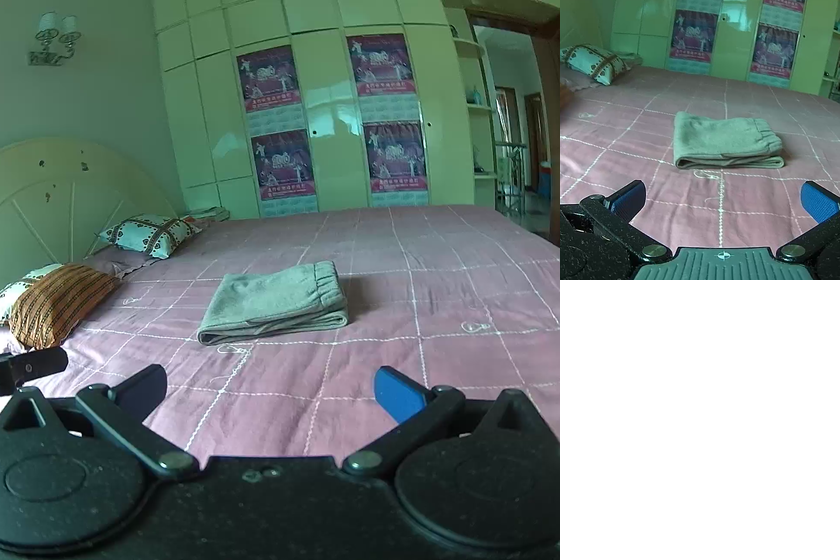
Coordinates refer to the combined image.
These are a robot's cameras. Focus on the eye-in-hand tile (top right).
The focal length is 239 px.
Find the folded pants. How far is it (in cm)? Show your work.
Position in the image: (727, 141)
Opposite edges: (672, 140), (781, 140)
Apparent size = 781 − 672 = 109 px
Actual size ≈ 27.4 cm
Depth = focal length × actual size ÷ apparent size = 239 × 27.4 ÷ 109 = 60.1 cm
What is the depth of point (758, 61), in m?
2.158
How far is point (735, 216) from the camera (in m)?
0.378
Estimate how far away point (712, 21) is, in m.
2.014
